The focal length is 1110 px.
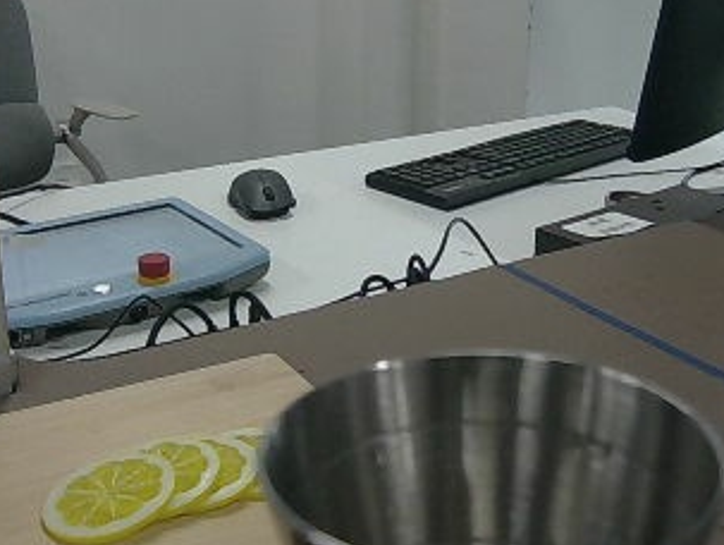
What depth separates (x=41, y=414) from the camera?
584 mm

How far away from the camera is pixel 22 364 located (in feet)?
2.142

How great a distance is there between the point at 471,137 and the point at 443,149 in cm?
7.8

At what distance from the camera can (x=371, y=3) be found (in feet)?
9.039

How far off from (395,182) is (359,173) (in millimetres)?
98

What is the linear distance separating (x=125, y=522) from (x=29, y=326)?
48.7 cm

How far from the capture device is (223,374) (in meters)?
0.631

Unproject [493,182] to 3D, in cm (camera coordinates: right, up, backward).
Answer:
(16.0, 10.9, -134.4)

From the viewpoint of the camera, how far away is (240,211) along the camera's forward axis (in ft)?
4.181

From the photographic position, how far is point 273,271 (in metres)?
1.109

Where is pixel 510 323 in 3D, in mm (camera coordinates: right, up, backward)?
(99, -34, -739)

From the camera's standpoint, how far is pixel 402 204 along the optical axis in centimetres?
131.7

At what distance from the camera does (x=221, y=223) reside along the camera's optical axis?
3.762 feet

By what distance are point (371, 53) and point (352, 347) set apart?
7.156 ft

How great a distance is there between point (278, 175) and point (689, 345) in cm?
68.6

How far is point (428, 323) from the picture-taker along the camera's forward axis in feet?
2.423

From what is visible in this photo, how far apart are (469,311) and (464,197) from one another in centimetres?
57.3

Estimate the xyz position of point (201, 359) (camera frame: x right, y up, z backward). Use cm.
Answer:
(-9.7, -5.3, -68.1)
